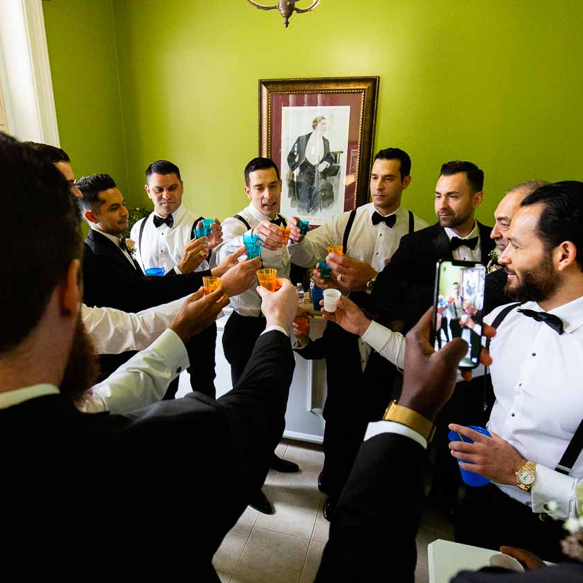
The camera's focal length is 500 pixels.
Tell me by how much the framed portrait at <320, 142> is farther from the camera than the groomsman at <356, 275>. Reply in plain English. Around 0.91 meters, I think.
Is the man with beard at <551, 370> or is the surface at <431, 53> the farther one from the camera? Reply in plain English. The surface at <431, 53> is further.
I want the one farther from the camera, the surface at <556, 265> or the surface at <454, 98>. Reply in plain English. It's the surface at <454, 98>.
